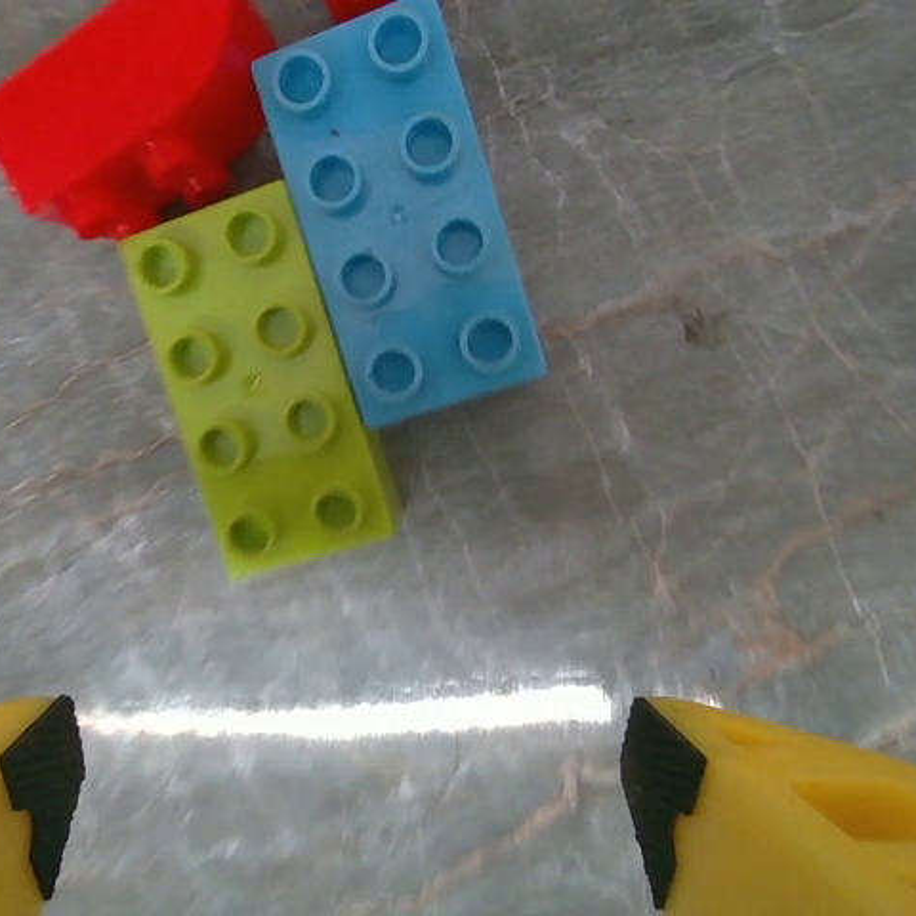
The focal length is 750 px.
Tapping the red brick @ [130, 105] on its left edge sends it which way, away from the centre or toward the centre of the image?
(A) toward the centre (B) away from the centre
A

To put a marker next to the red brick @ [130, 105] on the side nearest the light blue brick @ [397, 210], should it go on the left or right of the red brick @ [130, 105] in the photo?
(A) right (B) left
A

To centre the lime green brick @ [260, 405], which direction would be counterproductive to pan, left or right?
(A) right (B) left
A

